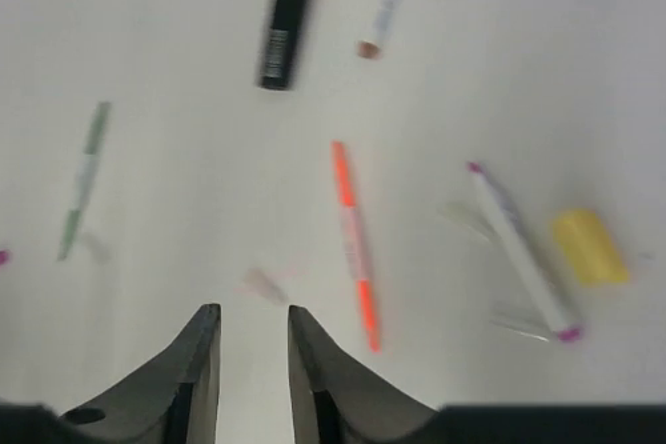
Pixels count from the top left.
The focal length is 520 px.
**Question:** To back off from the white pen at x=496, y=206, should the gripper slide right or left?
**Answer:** left

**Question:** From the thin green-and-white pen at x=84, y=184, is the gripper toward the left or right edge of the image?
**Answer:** right

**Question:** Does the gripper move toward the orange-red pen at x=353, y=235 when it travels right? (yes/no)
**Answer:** yes

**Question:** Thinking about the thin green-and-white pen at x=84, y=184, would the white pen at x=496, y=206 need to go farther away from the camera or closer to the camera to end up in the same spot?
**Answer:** farther

